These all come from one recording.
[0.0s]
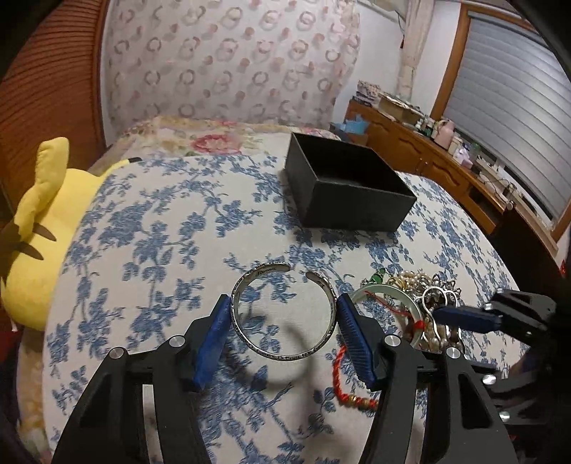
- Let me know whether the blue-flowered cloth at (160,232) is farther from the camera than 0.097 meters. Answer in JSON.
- {"estimate": true}
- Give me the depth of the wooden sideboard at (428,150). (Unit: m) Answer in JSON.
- {"estimate_m": 1.207}
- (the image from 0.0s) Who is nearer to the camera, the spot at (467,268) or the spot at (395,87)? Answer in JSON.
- {"estimate": "spot at (467,268)"}
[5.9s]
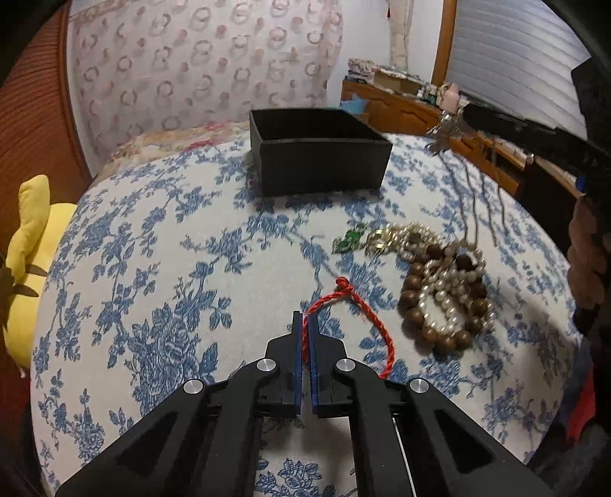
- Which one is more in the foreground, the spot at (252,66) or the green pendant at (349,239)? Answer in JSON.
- {"estimate": "green pendant at (349,239)"}
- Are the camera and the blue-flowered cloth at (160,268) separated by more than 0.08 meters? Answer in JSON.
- {"estimate": true}
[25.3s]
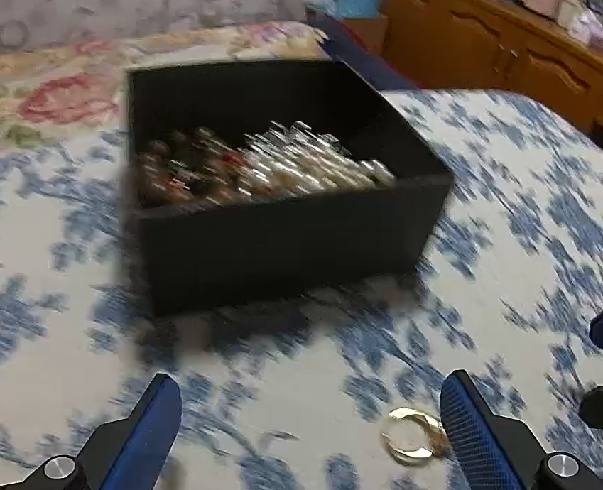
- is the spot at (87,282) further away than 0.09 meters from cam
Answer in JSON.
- {"estimate": true}
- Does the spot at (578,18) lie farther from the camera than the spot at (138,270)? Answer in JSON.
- {"estimate": true}
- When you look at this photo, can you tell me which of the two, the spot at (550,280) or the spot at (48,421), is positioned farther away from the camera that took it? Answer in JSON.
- {"estimate": "spot at (550,280)"}
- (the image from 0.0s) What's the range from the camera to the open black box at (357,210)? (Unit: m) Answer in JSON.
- {"estimate_m": 0.215}
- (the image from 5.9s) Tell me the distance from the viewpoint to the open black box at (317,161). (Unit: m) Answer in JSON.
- {"estimate_m": 0.195}
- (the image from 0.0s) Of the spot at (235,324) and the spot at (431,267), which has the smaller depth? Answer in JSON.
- {"estimate": "spot at (235,324)"}
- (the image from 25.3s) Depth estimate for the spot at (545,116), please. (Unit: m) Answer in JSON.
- {"estimate_m": 0.396}
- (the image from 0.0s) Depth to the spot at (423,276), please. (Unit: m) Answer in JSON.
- {"estimate_m": 0.202}
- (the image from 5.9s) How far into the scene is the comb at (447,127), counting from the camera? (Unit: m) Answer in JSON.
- {"estimate_m": 0.122}
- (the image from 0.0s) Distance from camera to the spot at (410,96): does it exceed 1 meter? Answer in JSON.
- {"estimate": true}
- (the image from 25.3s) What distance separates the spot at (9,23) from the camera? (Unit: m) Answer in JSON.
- {"estimate_m": 1.389}
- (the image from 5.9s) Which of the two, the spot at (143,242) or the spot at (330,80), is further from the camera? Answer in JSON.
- {"estimate": "spot at (330,80)"}
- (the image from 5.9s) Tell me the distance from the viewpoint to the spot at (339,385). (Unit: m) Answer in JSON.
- {"estimate_m": 0.072}
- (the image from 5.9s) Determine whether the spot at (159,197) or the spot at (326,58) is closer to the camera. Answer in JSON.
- {"estimate": "spot at (159,197)"}
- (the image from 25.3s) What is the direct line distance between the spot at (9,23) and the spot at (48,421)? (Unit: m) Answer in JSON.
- {"estimate_m": 1.994}
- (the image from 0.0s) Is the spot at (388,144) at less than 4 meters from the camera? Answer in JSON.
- {"estimate": true}
